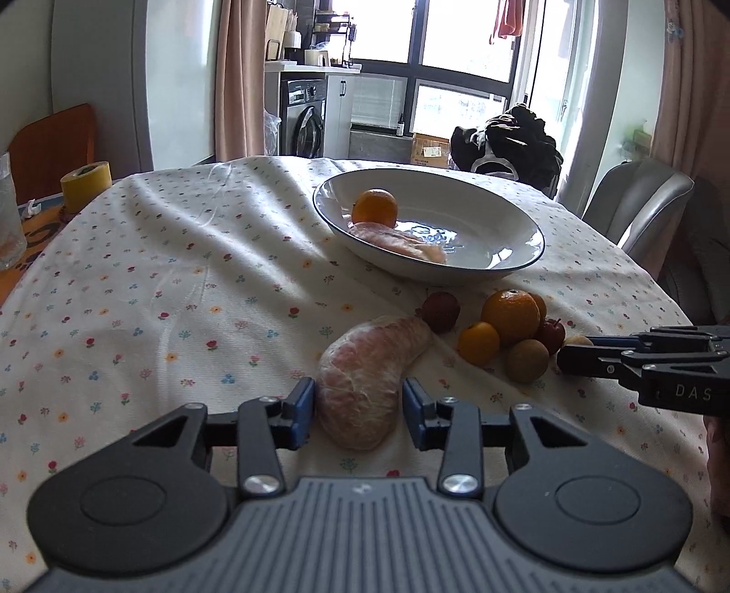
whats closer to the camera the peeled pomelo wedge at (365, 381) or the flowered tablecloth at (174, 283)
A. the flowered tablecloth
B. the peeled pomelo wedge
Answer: B.
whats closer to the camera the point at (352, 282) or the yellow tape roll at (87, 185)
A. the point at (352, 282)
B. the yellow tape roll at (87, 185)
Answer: A.
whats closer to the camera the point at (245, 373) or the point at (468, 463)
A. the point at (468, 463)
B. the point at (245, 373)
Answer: A.
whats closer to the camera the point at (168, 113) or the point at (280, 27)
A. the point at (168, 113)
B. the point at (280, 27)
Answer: A.
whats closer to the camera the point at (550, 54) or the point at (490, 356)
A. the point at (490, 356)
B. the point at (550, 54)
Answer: A.
